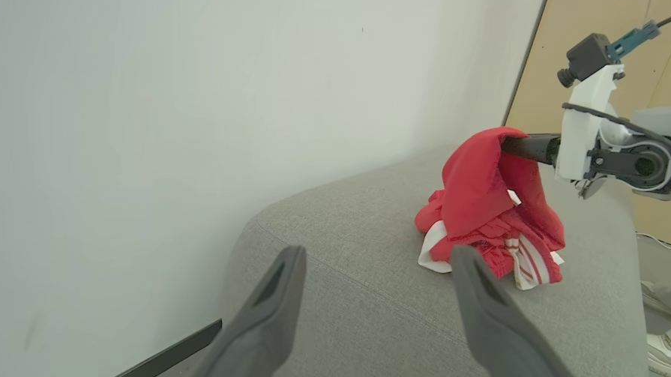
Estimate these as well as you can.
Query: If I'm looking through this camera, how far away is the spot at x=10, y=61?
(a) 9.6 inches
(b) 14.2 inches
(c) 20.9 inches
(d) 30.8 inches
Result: b
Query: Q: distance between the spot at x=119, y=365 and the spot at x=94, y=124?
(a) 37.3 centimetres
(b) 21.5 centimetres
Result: a
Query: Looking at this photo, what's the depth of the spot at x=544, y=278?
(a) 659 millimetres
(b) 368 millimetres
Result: b
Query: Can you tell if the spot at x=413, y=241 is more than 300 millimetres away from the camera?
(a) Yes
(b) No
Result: a
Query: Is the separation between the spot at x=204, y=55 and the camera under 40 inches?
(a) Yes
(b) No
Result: a
